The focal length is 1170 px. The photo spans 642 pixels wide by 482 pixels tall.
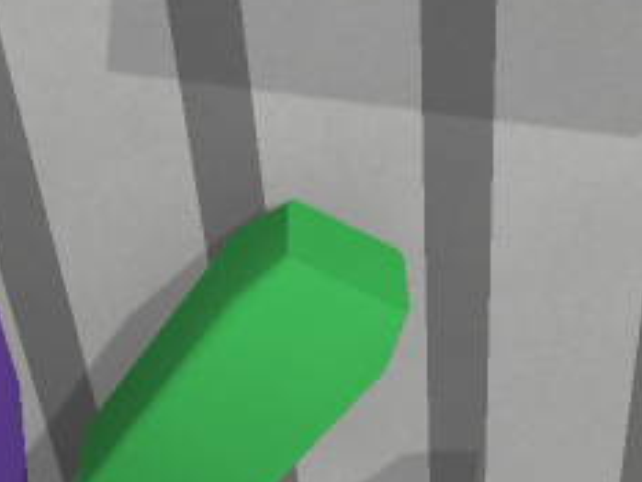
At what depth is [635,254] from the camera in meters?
0.103

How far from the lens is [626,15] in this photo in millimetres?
88

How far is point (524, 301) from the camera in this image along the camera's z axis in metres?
0.107

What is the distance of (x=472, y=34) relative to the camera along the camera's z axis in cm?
8.9

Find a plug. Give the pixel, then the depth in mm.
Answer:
(232, 392), 99 mm

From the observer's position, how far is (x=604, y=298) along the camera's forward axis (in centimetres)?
10.7

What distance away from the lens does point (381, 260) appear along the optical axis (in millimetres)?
98

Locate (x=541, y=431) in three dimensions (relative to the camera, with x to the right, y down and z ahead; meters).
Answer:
(0.021, 0.018, 0.118)

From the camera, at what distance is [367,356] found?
0.097 metres

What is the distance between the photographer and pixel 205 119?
9.3 centimetres
